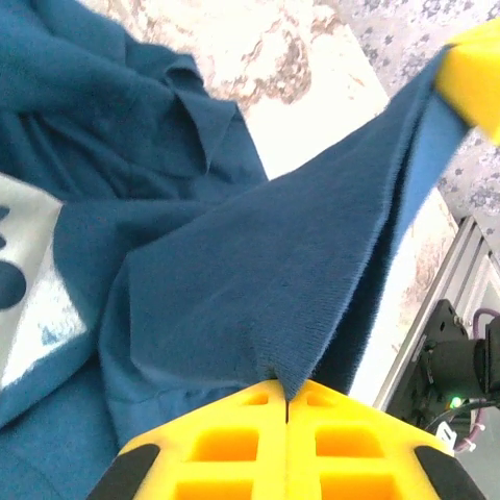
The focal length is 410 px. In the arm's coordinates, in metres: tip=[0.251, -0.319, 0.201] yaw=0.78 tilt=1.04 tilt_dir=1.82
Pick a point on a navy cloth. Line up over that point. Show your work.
Navy cloth: at (289, 385)
Going straight down, the gripper lands at: (81, 411)
Error right in the picture ≈ -0.008 m (measured parallel to the ground, though from here the point appears right of the landing spot)
Error up in the picture ≈ 0.003 m
Picture right, in the arm's axes = (cos(yaw), sin(yaw)) = (cos(0.78), sin(0.78)) = (0.711, 0.703)
Picture up, in the arm's axes = (-sin(yaw), cos(yaw)) = (-0.703, 0.711)
Move = error right * picture right + error up * picture up = -0.008 * (0.711, 0.703) + 0.003 * (-0.703, 0.711) = (-0.008, -0.003) m
New position = tip + move = (0.251, -0.319) + (-0.008, -0.003) = (0.243, -0.322) m
Distance to move = sqrt((-0.008)^2 + (-0.003)^2) = 0.009 m
Lined up to begin with (within 0.02 m)? 0.009 < 0.02, so yes
